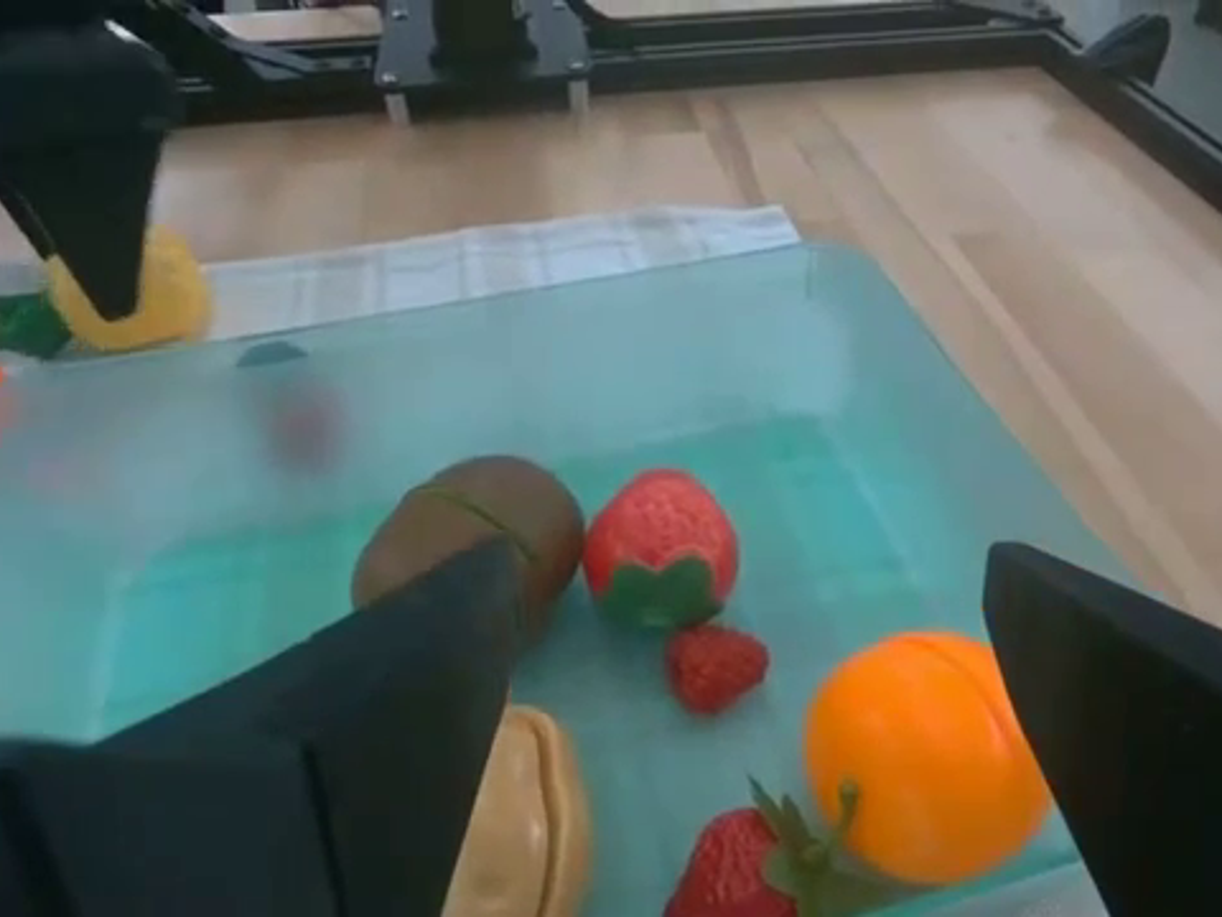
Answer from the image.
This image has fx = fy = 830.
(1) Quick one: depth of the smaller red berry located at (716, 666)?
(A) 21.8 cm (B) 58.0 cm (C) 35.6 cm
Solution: A
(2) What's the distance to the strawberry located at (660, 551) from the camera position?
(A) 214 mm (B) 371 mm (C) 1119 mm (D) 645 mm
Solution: A
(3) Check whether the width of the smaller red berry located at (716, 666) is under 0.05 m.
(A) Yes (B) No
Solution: A
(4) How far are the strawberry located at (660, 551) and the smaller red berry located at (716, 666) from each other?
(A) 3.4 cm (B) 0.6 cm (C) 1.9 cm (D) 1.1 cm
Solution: A
